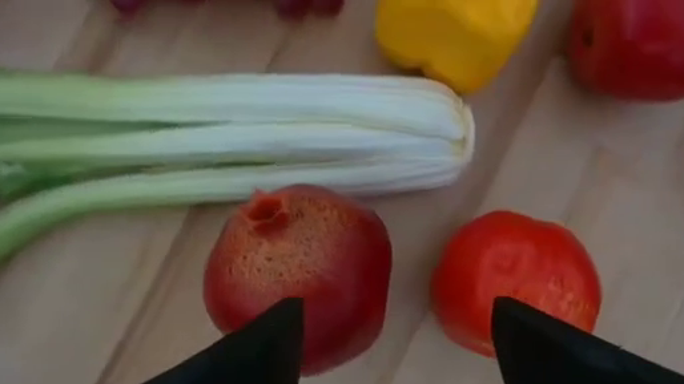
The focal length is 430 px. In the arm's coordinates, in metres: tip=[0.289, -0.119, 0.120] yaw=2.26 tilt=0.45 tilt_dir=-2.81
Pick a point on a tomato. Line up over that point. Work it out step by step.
Tomato: pixel (514, 278)
Where the gripper would land: (369, 303)
Gap right in the picture ~ 0.062 m
Gap up in the picture ~ 0.010 m
Picture right, in the arm's axes = (cos(yaw), sin(yaw)) = (cos(2.26), sin(2.26)) = (-0.636, 0.772)
Picture up, in the arm's axes = (-sin(yaw), cos(yaw)) = (-0.772, -0.636)
Move = gap right * picture right + gap up * picture up = 0.062 * (-0.636, 0.772) + 0.010 * (-0.772, -0.636) = (-0.047, 0.042) m
New position = tip + move = (0.289, -0.119) + (-0.047, 0.042) = (0.242, -0.077) m
Length of the move = sqrt((-0.047)**2 + 0.042**2) = 0.063 m
Lined up before the move (within 0.02 m)? 0.063 >= 0.02, so no
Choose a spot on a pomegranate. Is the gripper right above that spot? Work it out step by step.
Pomegranate: pixel (298, 271)
Where the gripper would land: (369, 303)
Gap right in the picture ~ -0.025 m
Gap up in the picture ~ 0.012 m
Picture right, in the arm's axes = (cos(yaw), sin(yaw)) = (cos(2.26), sin(2.26)) = (-0.636, 0.772)
Picture up, in the arm's axes = (-sin(yaw), cos(yaw)) = (-0.772, -0.636)
Move = gap right * picture right + gap up * picture up = -0.025 * (-0.636, 0.772) + 0.012 * (-0.772, -0.636) = (0.007, -0.027) m
New position = tip + move = (0.289, -0.119) + (0.007, -0.027) = (0.296, -0.146) m
Length of the move = sqrt(0.007**2 + (-0.027)**2) = 0.028 m
Lined up (within 0.02 m)? 0.028 >= 0.02, so no
